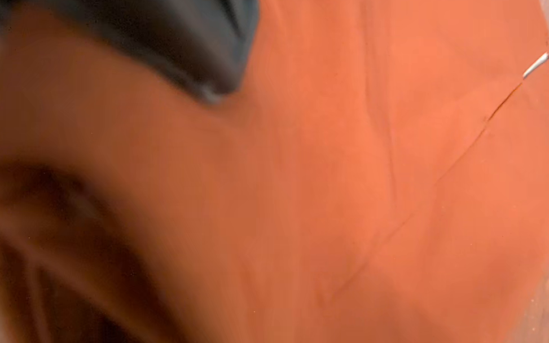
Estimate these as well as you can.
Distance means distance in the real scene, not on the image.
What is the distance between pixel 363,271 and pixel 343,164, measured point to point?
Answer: 3.7 cm
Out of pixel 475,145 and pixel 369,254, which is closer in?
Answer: Pixel 369,254
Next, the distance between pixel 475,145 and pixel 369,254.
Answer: 11.4 cm
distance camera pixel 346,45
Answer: 14.2 cm
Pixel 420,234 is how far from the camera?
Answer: 15.8 cm
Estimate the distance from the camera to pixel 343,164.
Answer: 13.2 cm
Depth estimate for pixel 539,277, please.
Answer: 23.5 cm
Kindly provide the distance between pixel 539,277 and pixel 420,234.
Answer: 14.8 cm
